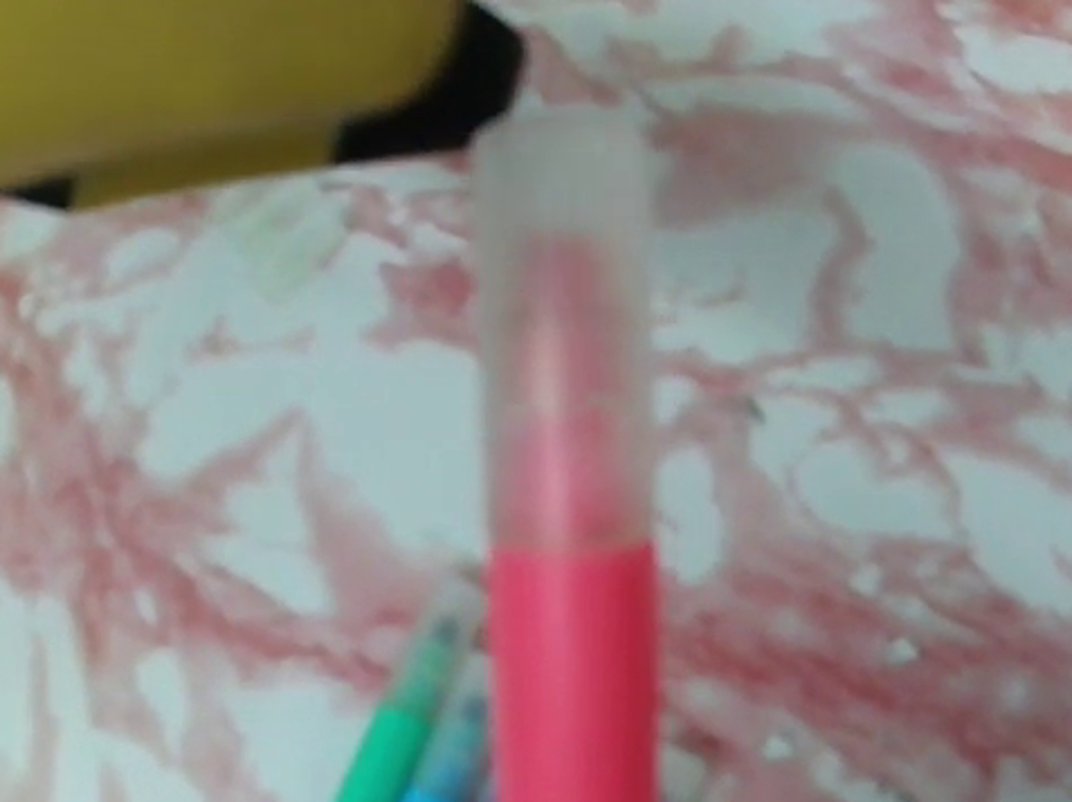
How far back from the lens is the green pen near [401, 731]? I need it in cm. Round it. Roughly 21 cm
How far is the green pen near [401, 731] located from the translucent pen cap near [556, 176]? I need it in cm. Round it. Roughly 16 cm
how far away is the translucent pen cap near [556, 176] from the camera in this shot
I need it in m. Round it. Roughly 0.08 m
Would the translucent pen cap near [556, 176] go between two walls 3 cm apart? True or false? True
